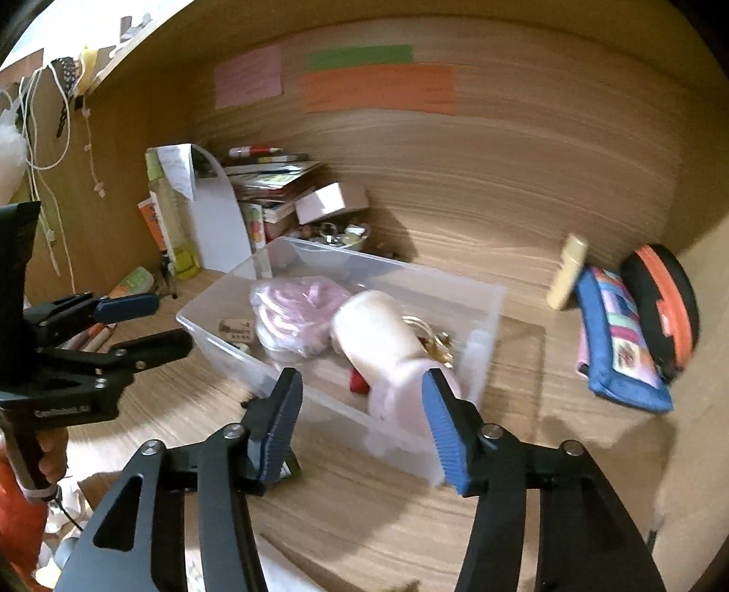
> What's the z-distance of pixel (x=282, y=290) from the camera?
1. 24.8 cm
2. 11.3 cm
1
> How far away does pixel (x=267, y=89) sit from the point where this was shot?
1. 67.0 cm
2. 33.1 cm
2
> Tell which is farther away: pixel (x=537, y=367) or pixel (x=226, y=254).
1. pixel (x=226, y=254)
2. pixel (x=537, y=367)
1
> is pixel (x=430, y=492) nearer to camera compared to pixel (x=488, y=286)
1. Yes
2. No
1
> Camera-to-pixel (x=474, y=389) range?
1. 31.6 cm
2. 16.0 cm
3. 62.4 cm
2
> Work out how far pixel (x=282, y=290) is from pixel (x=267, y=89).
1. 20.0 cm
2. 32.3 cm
2
